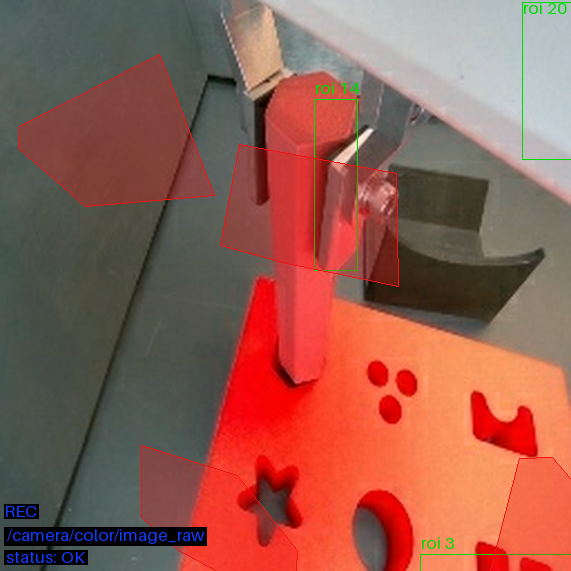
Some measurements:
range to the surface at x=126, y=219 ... 316 mm
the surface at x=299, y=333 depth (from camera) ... 185 mm
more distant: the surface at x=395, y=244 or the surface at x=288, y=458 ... the surface at x=395, y=244
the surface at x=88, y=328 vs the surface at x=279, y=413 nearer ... the surface at x=279, y=413
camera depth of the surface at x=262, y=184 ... 143 mm
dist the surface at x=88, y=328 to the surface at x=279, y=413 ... 162 mm
